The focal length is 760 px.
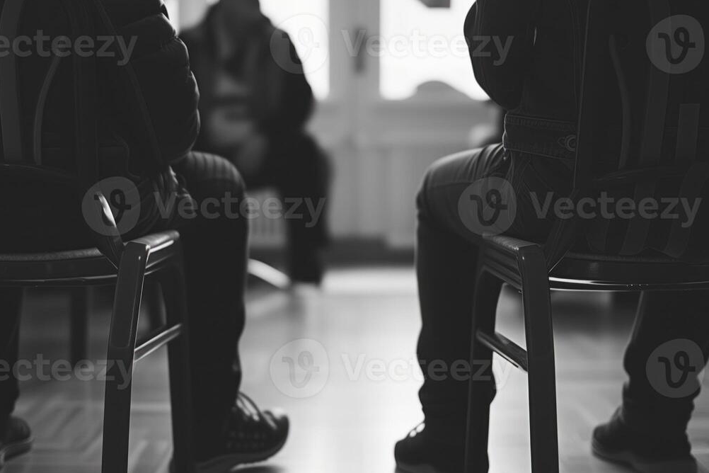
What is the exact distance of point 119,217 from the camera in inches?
42.9

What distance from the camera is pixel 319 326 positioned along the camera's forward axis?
2622 millimetres

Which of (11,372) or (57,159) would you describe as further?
(11,372)

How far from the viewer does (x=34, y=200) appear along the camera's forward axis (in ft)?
3.40

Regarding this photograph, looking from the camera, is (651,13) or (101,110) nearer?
(651,13)

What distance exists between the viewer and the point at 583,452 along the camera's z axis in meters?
1.51

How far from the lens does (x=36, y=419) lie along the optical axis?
1.70 m

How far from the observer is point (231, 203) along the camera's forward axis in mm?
1353

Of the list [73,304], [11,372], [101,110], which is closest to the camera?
[101,110]

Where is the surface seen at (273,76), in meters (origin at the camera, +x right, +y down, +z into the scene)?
(-0.31, -0.62, 2.93)

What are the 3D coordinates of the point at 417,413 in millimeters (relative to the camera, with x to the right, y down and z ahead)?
(143, 405, 1751)

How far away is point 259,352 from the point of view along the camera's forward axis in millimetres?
2292

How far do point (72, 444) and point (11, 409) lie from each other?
0.16 m

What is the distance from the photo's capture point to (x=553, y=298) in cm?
301

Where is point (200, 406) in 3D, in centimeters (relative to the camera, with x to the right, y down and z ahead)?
(-28, 31, 138)

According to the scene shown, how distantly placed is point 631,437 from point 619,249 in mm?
596

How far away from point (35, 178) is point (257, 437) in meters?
0.67

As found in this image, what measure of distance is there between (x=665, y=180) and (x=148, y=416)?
124 centimetres

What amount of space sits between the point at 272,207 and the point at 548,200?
3055 mm

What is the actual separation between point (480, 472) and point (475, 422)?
99 millimetres

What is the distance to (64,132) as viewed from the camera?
3.32 feet

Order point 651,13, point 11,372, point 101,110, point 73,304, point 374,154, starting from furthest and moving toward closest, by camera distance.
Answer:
point 374,154 → point 73,304 → point 11,372 → point 101,110 → point 651,13

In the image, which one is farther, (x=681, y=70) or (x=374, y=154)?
(x=374, y=154)
